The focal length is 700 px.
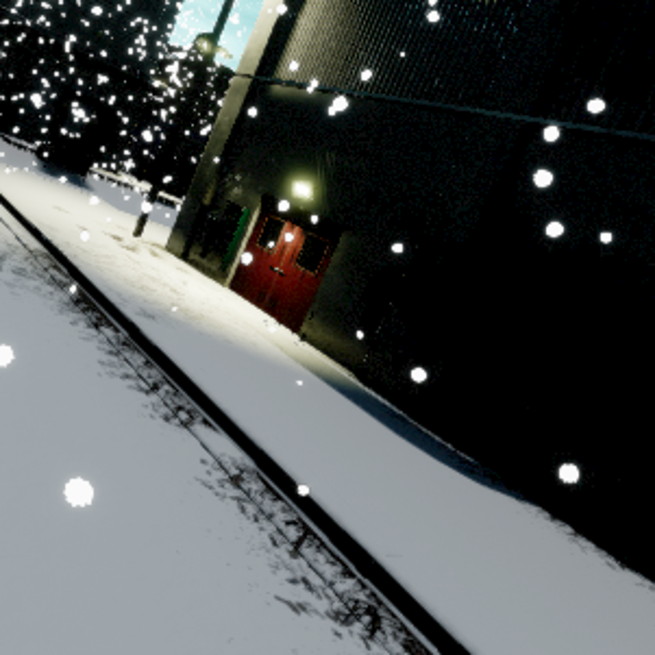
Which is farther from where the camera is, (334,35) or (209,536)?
(334,35)

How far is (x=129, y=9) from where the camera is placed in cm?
3872

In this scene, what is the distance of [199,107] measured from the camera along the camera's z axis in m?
54.8

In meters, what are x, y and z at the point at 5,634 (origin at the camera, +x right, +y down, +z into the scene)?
(-1.65, 1.57, 3.42)

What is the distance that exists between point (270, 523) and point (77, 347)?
11.7ft

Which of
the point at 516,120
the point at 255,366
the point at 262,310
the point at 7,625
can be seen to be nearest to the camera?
the point at 7,625

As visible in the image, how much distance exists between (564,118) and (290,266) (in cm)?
604

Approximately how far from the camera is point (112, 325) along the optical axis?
9.51 m

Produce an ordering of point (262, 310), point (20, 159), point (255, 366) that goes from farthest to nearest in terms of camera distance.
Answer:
point (20, 159), point (262, 310), point (255, 366)

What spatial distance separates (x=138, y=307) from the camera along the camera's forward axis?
10347 mm

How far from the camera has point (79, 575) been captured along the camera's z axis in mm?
4157

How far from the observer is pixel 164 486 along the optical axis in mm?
5798

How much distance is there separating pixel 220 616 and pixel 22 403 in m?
2.79

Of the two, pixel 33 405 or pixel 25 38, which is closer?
pixel 33 405

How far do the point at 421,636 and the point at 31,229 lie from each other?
36.3 feet

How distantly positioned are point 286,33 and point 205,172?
12.8 feet

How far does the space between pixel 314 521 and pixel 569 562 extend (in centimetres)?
320

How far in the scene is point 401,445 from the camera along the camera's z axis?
957 cm

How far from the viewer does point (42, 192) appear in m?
18.6

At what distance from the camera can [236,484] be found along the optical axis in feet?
21.5

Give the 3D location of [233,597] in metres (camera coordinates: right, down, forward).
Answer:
(-0.66, 1.81, 4.80)

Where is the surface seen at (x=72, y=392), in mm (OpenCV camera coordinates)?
(-2589, 661, 6778)

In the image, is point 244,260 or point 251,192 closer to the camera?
point 244,260
